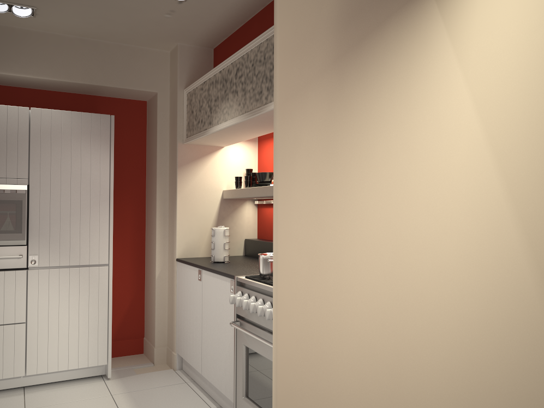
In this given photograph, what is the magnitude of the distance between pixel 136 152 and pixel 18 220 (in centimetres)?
148

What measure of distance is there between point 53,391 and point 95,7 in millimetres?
3035

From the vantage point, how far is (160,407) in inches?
140

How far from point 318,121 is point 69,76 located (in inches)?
178

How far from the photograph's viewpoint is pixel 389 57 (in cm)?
24

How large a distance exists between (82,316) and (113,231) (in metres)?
1.06

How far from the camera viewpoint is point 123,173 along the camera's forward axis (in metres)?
4.91

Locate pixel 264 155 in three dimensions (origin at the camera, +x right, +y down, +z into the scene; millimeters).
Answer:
(-69, -476, 4706)

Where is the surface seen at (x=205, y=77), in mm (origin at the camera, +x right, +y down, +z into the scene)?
(-545, -1044, 3990)

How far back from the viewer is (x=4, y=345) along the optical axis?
3.77m

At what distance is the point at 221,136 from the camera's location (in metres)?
4.01

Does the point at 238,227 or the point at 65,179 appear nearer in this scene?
the point at 65,179

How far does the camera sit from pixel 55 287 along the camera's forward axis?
12.9ft

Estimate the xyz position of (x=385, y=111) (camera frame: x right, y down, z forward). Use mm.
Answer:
(58, -47, 246)

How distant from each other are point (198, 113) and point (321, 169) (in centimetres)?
400

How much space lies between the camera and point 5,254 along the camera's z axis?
3.78m

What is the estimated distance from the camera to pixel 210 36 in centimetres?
431

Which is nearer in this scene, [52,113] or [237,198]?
[52,113]

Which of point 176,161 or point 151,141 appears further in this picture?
point 151,141

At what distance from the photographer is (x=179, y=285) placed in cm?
436

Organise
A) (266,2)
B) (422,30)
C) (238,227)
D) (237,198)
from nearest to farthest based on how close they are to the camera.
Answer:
(422,30)
(266,2)
(237,198)
(238,227)

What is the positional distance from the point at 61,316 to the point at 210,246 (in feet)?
4.58

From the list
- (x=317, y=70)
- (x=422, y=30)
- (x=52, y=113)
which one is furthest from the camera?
(x=52, y=113)
